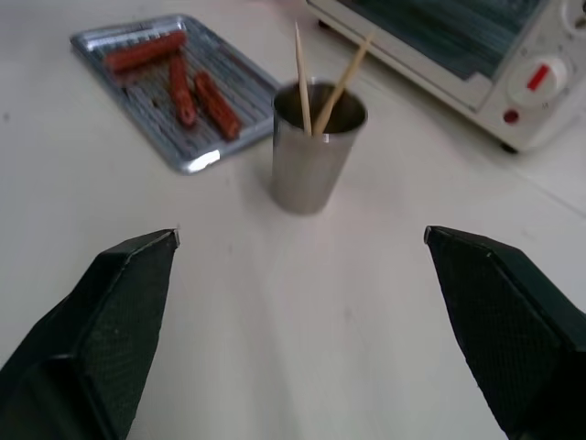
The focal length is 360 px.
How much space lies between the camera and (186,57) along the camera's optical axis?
42.3cm

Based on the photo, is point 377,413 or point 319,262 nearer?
point 377,413

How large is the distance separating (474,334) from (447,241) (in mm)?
24

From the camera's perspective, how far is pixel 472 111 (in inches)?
14.32

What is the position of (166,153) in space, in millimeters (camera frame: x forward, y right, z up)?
(322, -108, 59)

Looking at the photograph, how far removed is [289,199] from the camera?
281mm

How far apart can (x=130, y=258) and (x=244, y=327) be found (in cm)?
16.7

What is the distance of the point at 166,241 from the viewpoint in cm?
9.4

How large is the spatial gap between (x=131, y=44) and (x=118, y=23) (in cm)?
7.8

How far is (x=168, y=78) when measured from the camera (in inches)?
15.20

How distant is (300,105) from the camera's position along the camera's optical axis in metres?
0.257

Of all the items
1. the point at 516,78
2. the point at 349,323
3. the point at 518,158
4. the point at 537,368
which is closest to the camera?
the point at 537,368

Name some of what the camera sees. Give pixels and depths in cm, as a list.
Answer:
- tray (198, 160): 31.8 cm
- cup (314, 160): 24.4 cm

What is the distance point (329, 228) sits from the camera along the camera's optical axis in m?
0.288

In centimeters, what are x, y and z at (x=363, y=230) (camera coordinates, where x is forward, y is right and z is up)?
(29.0, 6.1, -0.9)

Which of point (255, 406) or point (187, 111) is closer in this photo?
point (255, 406)

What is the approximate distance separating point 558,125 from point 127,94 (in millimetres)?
417

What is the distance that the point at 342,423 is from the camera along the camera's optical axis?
198 mm
